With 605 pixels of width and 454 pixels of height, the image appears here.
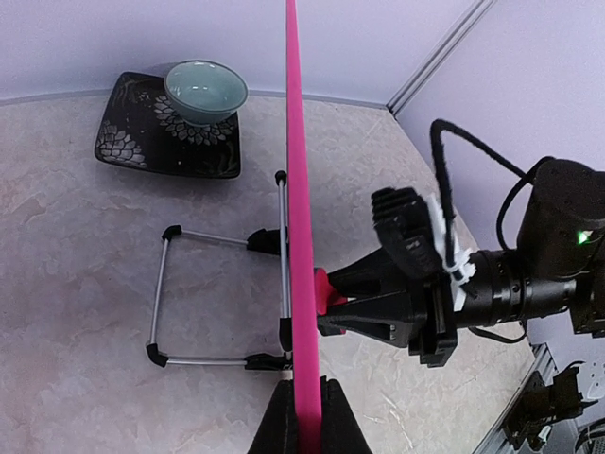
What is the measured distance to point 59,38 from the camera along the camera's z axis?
1.061ft

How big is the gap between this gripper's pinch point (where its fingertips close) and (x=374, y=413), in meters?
0.327

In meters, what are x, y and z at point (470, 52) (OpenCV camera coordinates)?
(0.403, -0.423, 0.662)

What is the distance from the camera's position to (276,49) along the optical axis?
0.540m

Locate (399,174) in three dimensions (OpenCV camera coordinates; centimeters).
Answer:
(19.5, -10.8, 65.7)

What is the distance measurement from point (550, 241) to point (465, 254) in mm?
61

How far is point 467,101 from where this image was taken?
70.3 cm

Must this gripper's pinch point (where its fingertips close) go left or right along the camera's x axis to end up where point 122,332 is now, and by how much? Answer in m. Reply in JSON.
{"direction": "left", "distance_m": 0.178}

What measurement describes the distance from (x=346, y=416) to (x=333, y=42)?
657mm

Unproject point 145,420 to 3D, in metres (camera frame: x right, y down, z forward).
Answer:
(-0.146, 0.177, 0.248)

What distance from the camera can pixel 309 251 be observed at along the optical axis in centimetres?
9.4

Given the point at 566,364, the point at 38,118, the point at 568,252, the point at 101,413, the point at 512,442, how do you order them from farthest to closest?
the point at 566,364, the point at 512,442, the point at 38,118, the point at 101,413, the point at 568,252

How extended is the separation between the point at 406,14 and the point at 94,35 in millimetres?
585

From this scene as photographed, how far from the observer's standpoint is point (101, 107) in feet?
1.325

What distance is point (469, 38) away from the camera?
0.652 m

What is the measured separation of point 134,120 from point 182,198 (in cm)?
14.0

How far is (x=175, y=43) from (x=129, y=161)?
0.216 meters

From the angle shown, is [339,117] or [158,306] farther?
[339,117]

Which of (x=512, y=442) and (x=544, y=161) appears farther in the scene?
(x=512, y=442)

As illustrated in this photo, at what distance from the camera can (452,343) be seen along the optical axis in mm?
187

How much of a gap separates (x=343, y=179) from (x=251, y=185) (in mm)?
176

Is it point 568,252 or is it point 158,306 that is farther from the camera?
point 158,306

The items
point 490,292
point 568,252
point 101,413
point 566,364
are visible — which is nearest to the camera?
point 568,252

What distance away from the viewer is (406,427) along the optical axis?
36.3 cm

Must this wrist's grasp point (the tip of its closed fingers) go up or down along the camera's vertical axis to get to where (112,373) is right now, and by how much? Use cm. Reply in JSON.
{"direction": "down", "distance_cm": 8.5}

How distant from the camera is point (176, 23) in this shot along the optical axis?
408 mm

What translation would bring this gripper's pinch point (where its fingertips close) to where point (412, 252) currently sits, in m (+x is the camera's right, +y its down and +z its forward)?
(0.055, -0.038, 0.072)
